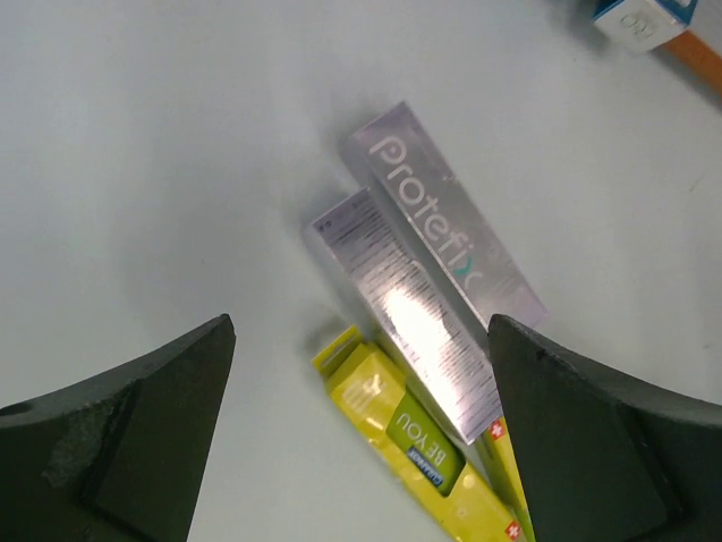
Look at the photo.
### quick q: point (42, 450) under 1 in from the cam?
Nope.

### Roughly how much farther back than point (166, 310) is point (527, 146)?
2.8 in.

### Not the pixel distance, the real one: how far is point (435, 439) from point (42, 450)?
9.7 in.

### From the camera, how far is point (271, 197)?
11.0 in.

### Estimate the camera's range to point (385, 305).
9.9 in.

